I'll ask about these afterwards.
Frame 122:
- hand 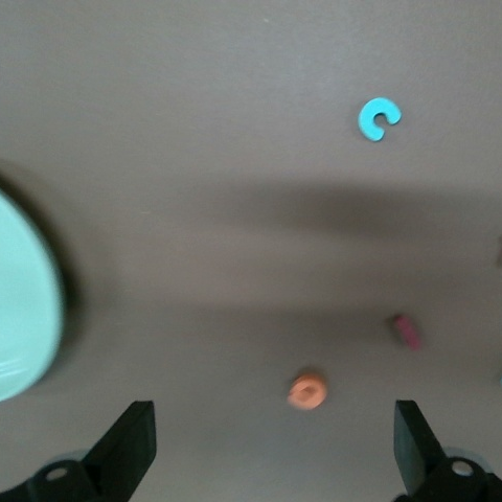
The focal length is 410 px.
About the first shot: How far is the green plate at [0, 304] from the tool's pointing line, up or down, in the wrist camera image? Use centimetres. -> Up 1.3 cm
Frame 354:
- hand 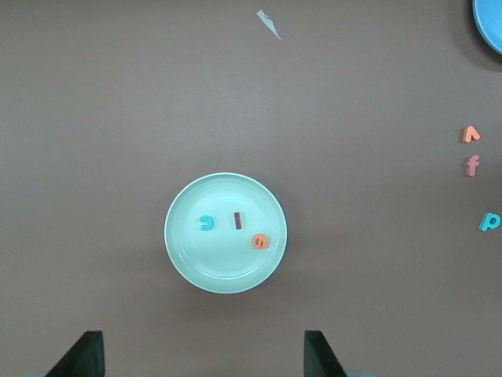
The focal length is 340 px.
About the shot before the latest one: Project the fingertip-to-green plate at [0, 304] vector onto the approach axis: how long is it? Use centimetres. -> 14.2 cm
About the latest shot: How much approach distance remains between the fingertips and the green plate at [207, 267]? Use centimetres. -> 40.0 cm
